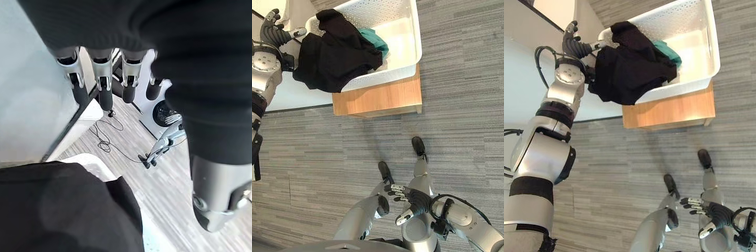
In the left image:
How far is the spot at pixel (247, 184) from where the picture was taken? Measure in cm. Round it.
8 cm

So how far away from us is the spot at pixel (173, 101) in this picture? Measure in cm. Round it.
8 cm

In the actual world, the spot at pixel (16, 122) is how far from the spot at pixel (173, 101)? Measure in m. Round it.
0.19 m

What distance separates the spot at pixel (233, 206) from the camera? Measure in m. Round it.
0.09 m

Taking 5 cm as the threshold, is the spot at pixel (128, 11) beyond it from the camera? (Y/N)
Y

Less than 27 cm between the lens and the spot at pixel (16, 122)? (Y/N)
Y

